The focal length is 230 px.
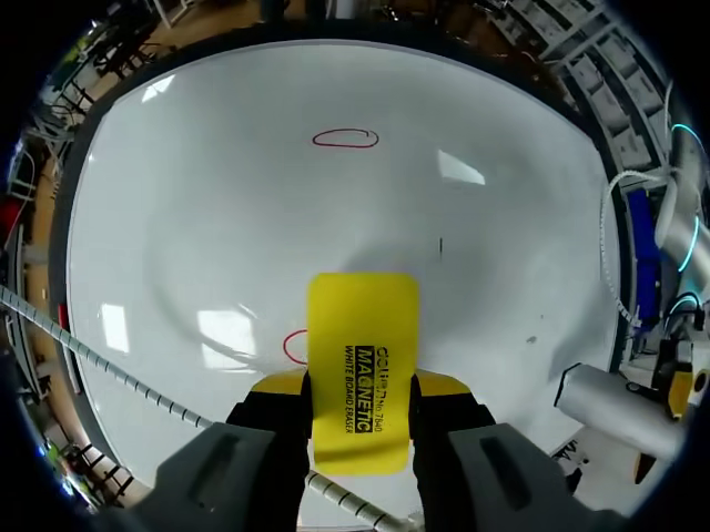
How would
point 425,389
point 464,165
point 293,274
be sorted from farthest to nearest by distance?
point 464,165, point 293,274, point 425,389

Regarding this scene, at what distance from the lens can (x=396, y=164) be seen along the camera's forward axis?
0.169m

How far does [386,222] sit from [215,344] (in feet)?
0.520

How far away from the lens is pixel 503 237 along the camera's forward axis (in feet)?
0.593

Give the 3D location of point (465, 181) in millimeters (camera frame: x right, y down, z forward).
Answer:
(90, -78, 177)

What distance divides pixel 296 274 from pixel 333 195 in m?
0.062

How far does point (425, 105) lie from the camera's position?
175 mm

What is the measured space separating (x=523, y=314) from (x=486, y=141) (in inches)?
6.85

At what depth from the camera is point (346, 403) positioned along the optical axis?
88 mm

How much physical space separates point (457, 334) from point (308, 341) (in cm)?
13.0

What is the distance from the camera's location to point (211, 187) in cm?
14.9

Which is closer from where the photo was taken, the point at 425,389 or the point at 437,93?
the point at 425,389

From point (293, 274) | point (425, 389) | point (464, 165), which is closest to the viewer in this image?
point (425, 389)

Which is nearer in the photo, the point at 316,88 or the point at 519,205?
the point at 316,88

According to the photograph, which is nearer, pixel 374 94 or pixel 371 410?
pixel 371 410

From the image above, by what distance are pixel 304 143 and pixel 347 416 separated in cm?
18.2

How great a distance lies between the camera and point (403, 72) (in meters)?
0.173

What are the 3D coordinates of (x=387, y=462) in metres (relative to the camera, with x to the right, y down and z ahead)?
(0.013, 0.092, 0.084)

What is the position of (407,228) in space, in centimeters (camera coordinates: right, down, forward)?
(3.4, -3.1, 16.9)

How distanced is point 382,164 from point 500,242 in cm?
12.3

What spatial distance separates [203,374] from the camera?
0.468 ft

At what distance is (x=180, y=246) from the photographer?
0.472 feet

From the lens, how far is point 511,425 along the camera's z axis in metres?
0.182
